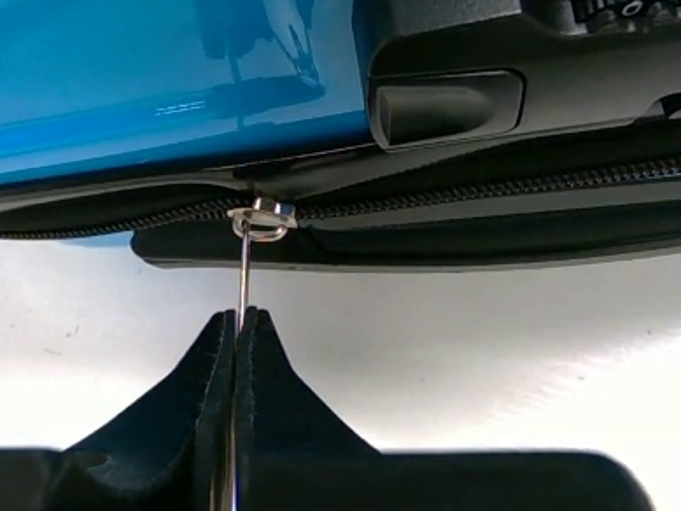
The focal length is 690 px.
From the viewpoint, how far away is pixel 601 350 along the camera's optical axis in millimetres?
244

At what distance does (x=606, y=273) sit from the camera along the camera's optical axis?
0.813 feet

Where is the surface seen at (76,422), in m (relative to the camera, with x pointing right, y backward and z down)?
(-0.105, -0.267, 0.067)

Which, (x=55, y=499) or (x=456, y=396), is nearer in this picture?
(x=55, y=499)

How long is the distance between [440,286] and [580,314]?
0.156 feet

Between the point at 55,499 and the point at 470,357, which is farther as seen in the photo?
the point at 470,357

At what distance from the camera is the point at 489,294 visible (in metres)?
0.252

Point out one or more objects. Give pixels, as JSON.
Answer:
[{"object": "thin metal zip puller", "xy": [247, 270]}, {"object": "slider", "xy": [263, 219]}, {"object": "black combination lock", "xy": [613, 56]}]

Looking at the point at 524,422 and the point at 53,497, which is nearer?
the point at 53,497

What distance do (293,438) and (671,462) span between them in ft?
0.640

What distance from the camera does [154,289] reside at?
0.273 metres

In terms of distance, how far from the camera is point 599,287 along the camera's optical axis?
247 millimetres

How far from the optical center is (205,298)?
10.57 inches

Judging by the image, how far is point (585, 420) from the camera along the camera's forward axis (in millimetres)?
241

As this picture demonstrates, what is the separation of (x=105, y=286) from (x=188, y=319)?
3.9cm

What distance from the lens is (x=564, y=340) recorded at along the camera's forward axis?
24.6cm

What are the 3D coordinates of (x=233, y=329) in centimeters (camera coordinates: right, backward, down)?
(-2.0, -13.0, 1.4)

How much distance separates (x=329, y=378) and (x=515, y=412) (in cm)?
6.5
